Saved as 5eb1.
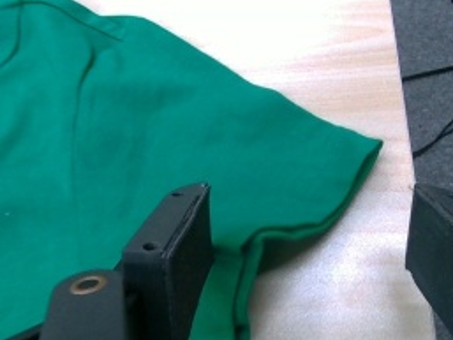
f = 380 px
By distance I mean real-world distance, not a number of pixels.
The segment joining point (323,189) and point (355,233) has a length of 2 cm.
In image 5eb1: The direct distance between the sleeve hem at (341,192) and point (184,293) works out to 8 cm.
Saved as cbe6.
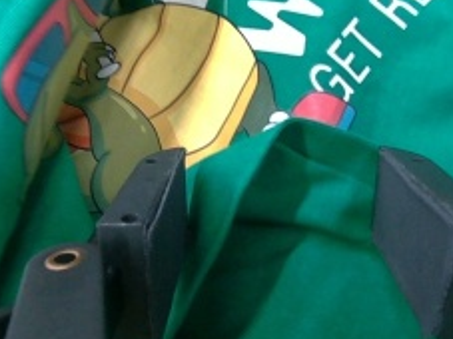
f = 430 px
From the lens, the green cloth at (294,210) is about 11 cm away.
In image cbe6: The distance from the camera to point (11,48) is 13 cm.
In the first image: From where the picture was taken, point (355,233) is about 13 cm away.
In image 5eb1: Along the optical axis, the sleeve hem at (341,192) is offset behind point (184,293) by 5 cm.
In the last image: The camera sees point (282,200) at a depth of 11 cm.
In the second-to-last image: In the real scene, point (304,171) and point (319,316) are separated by 5 cm, point to point.
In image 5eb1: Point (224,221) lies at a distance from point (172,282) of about 7 cm.
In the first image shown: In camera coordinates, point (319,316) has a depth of 12 cm.
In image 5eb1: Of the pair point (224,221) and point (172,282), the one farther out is point (224,221).
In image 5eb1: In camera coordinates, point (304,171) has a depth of 14 cm.
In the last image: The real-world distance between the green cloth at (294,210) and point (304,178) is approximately 1 cm.
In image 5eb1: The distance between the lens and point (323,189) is 13 cm.
